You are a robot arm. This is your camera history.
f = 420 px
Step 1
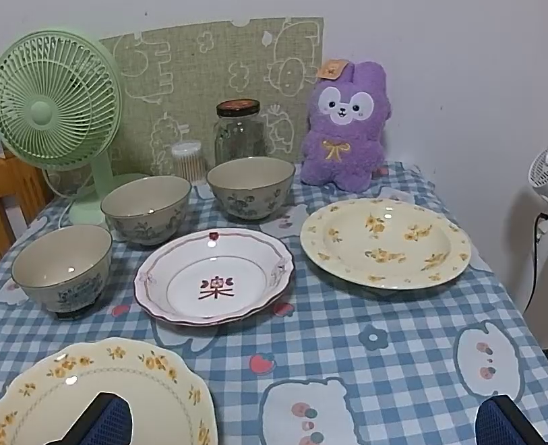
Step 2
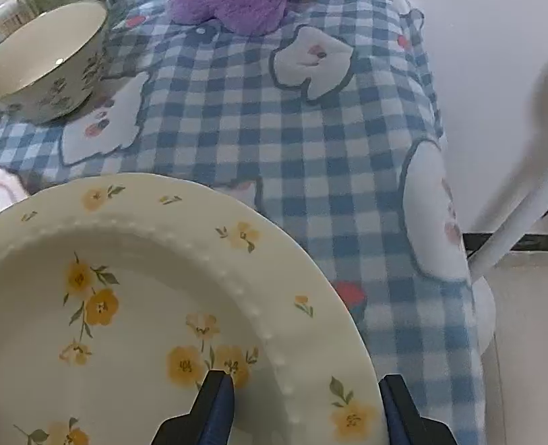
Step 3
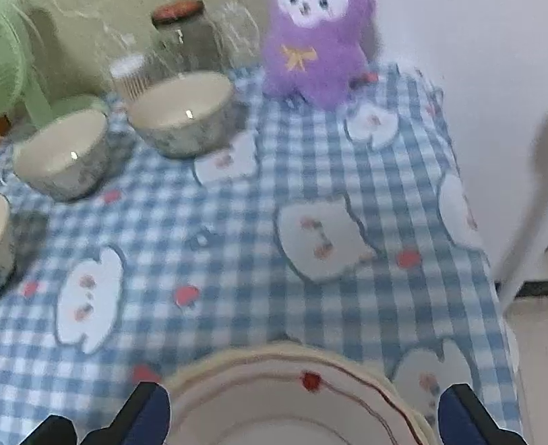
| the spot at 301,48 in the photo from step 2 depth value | 32.6 centimeters |
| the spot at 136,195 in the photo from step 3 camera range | 45.5 centimeters |
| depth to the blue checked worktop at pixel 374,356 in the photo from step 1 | 36.3 centimeters |
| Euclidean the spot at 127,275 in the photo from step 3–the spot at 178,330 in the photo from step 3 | 8.7 centimeters |
